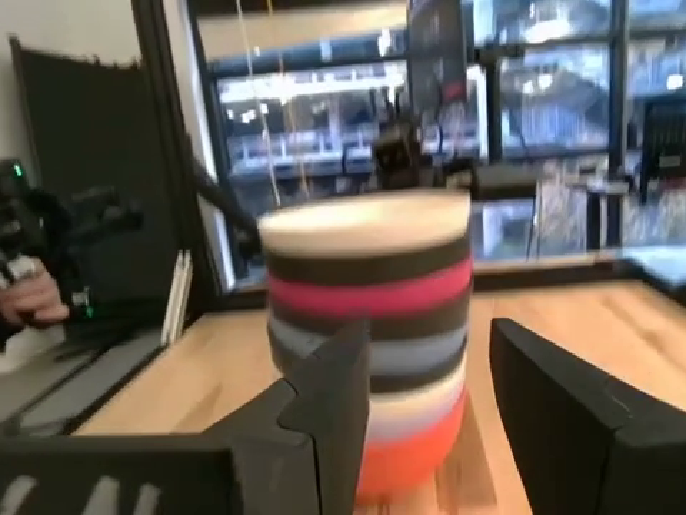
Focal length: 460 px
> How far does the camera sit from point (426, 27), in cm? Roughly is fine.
It's 126 cm away.
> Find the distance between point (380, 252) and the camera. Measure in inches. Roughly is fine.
Its depth is about 11 in.
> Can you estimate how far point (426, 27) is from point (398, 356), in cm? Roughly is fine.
My estimate is 121 cm.
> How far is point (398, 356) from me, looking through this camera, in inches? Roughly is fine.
I'd say 11 in.
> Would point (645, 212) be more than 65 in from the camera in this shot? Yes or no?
yes
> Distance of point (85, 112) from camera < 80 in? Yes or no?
no
